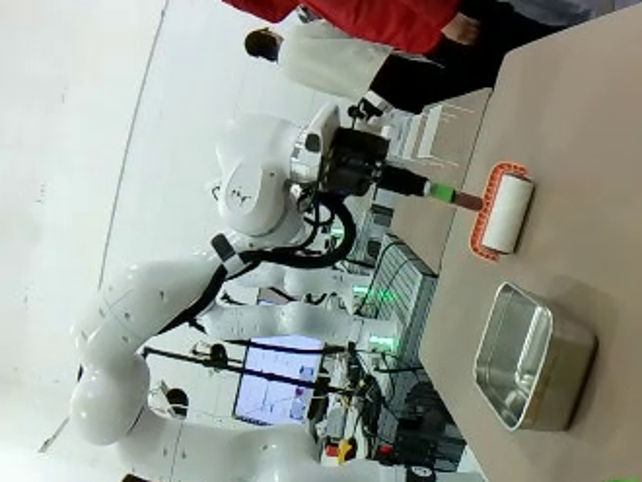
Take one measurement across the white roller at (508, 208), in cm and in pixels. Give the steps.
Real span: about 10.2 cm
Opposite edges: (496, 249), (519, 177)
Span in the image = sqrt((519 - 496)^2 + (249 - 177)^2) = 76 px
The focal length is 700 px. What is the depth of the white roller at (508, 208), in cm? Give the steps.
Depth = focal length * real span / span in the image = 700 * 10.2 / 76 = 93.9 cm
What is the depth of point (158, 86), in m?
4.057
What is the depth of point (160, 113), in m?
4.116
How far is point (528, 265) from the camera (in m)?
0.894
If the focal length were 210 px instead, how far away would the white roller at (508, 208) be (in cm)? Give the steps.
Depth = focal length * real span / span in the image = 210 * 10.2 / 76 = 28.2 cm
